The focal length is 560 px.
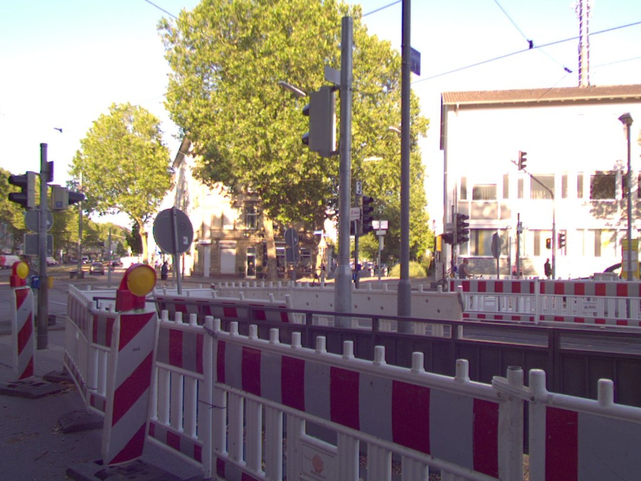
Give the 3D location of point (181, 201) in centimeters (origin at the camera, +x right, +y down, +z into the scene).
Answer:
(-1852, -512, 7492)

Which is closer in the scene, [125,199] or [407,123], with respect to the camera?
[407,123]

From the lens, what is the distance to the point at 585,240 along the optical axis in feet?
120

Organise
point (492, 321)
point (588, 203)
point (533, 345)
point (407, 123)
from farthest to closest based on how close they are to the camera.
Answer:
point (588, 203) → point (533, 345) → point (407, 123) → point (492, 321)

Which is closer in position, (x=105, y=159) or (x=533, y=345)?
(x=533, y=345)

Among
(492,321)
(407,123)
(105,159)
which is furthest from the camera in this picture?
(105,159)

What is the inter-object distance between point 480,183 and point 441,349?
29.9 metres

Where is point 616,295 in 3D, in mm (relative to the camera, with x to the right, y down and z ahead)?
(5862, 1059, 10988)

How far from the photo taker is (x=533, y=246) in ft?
123

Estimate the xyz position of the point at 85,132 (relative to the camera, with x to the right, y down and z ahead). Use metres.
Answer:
(-27.91, -12.46, 66.75)

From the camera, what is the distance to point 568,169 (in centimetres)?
3673

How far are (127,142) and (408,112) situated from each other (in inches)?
2278

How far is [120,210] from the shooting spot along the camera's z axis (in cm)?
5938

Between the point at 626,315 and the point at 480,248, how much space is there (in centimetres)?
2606

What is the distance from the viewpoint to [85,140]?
223ft

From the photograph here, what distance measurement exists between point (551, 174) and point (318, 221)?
20.5 meters

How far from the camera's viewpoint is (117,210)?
63.3 m

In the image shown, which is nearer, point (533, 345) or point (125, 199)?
point (533, 345)

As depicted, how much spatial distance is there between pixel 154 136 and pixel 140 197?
714 cm

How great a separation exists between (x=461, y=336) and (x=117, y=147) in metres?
58.2

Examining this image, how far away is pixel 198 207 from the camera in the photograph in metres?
55.7

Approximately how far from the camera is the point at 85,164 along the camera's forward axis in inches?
2364

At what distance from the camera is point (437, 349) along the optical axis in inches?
388
